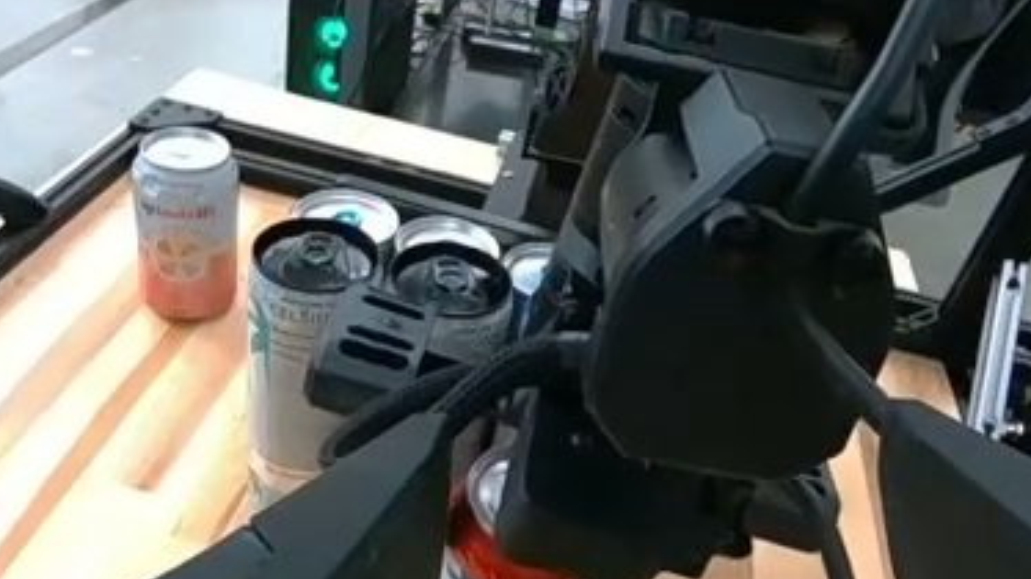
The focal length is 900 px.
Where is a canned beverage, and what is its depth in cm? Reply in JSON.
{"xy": [186, 169], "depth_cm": 56.0}
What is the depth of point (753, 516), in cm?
28.8
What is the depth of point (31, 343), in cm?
57.8
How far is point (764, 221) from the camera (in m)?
0.17
